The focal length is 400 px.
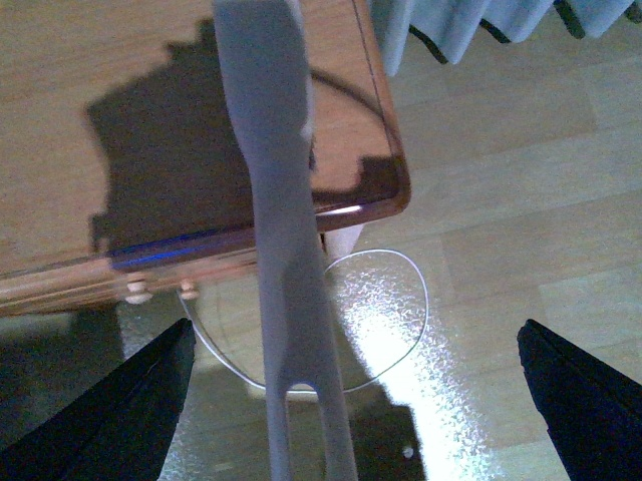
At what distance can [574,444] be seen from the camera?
0.086 m

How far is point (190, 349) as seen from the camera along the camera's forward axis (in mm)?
101

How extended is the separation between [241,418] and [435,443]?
1.143 feet

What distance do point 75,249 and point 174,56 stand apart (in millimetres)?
130

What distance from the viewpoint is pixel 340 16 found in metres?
0.237

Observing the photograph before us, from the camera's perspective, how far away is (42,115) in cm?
24.5

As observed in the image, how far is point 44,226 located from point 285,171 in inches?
6.61

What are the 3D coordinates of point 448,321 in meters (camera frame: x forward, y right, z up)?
(0.717, 0.230, -0.136)

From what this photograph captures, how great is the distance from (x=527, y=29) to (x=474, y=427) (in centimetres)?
72.0

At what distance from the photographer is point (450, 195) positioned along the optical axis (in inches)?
29.41

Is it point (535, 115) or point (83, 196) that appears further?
point (535, 115)

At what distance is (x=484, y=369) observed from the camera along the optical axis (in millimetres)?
702

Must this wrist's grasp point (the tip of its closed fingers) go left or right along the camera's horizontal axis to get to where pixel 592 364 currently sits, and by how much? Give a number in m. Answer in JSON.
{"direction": "right", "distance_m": 0.047}

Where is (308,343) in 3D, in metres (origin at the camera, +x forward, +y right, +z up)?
(0.130, -0.004, -0.032)

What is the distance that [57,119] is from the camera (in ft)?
0.800

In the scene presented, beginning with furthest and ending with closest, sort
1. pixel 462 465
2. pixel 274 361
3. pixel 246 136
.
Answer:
pixel 462 465
pixel 246 136
pixel 274 361

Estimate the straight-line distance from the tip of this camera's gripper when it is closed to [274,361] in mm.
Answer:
40

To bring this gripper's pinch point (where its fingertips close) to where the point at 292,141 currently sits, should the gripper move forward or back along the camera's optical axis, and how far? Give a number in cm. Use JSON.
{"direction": "forward", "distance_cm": 5.9}

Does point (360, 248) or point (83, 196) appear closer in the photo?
point (83, 196)

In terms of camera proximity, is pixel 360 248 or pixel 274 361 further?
pixel 360 248

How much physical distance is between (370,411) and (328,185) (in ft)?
1.958

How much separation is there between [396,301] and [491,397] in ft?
0.761

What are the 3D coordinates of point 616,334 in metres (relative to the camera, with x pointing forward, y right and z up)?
(0.696, 0.520, -0.156)

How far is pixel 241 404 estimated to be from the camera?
2.379 feet

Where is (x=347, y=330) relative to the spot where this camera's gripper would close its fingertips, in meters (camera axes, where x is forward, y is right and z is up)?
(0.633, 0.041, -0.133)

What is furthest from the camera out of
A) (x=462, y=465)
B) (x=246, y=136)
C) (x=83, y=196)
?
(x=462, y=465)

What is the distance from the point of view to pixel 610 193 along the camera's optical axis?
728mm
